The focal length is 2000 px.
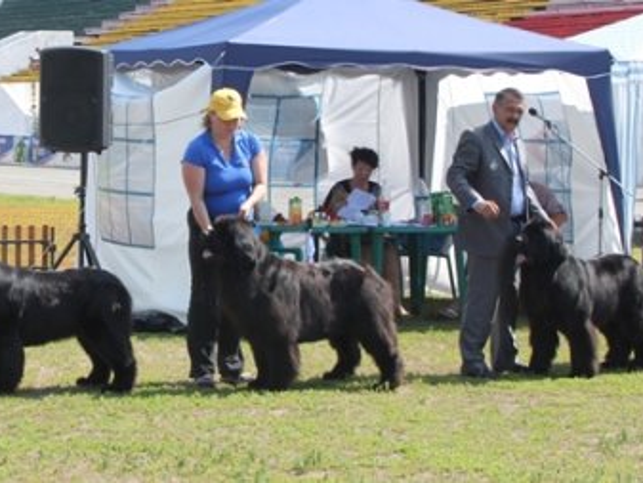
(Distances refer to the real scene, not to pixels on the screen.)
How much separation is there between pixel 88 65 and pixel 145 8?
42.8 m

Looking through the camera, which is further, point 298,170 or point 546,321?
point 298,170

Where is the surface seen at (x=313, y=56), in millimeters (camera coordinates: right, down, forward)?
(-46, -1115, 12029)

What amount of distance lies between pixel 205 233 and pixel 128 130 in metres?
4.29

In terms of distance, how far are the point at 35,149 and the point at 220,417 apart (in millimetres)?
36010

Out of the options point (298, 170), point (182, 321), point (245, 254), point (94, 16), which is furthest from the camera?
point (94, 16)

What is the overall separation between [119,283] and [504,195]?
189cm

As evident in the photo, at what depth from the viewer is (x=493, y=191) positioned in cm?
950

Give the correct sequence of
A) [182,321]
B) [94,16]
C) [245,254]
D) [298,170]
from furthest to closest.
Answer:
[94,16] > [298,170] > [182,321] > [245,254]

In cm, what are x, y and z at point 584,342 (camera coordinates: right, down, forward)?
(126, 49, 964)

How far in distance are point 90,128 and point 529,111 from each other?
329 cm

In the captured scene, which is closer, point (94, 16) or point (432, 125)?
point (432, 125)

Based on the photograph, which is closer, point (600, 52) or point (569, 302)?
point (569, 302)

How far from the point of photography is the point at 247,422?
8.09 meters

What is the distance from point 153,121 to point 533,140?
3081 mm

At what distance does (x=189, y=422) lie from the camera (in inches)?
318

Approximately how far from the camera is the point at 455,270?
14157mm

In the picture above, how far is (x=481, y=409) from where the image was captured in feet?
28.3

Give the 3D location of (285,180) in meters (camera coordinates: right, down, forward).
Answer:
(-0.27, -0.45, 14.80)

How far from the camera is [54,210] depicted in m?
26.1

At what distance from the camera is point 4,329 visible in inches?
343

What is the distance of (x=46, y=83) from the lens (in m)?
11.5

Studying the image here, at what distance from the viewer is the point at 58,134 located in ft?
37.4
